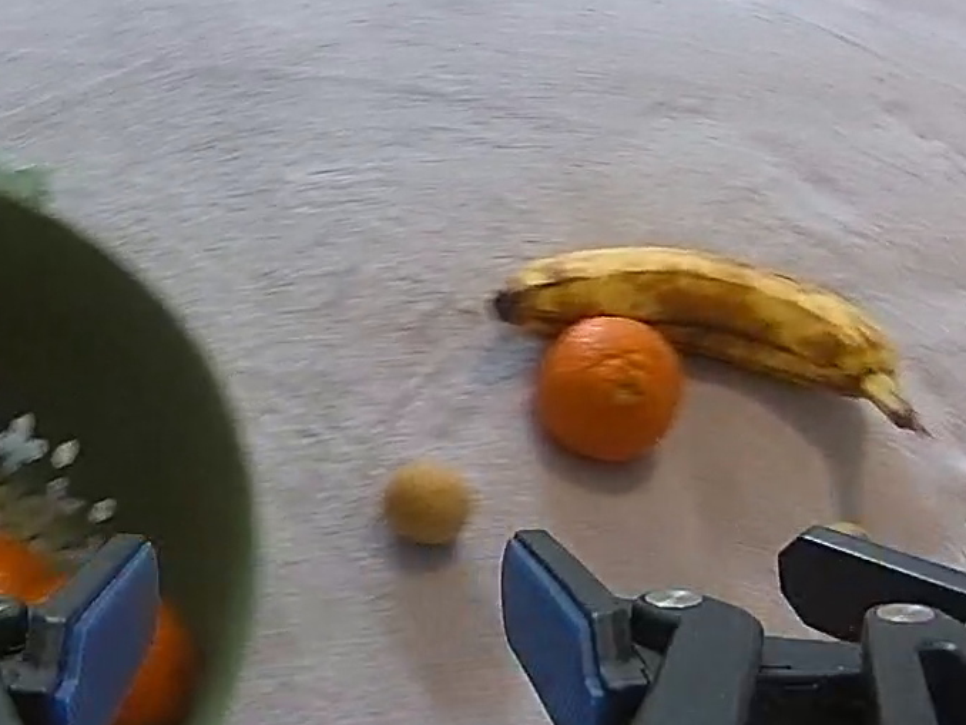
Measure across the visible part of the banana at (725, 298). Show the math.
Actual size ≈ 3.5 cm
Edges: (710, 356), (735, 261)
Size in the image = √((735 − 710)² + (356 − 261)²) = 98 px
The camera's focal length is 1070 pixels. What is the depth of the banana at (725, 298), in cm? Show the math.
Depth = focal length × actual size / size in the image = 1070 × 3.5 / 98 = 38.2 cm
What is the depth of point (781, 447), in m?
0.352
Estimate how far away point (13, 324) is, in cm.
28.7
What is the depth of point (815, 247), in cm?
42.2
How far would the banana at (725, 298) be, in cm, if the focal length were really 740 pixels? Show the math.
Depth = focal length × actual size / size in the image = 740 × 3.5 / 98 = 26.4 cm
